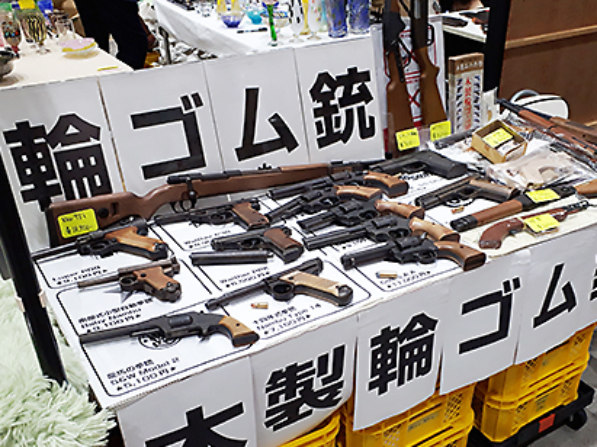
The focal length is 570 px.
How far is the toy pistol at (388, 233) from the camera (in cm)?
118.8
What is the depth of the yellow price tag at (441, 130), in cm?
173.2
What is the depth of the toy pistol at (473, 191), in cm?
137.3
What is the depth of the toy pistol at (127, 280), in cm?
103.7
